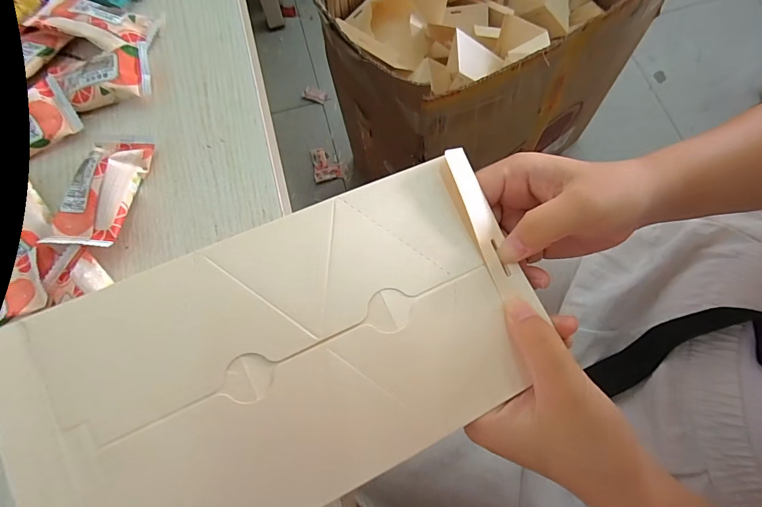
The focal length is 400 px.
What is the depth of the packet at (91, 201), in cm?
22.4
